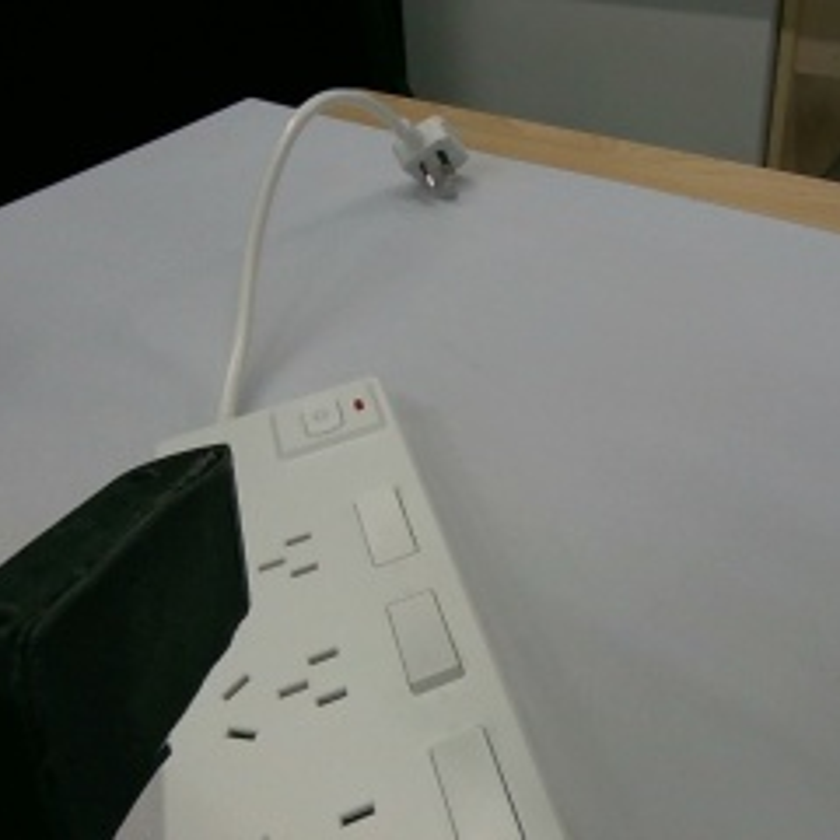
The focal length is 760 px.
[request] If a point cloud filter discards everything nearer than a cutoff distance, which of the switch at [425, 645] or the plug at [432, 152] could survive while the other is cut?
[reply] the plug
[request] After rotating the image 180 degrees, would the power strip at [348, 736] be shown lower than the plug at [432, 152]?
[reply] no
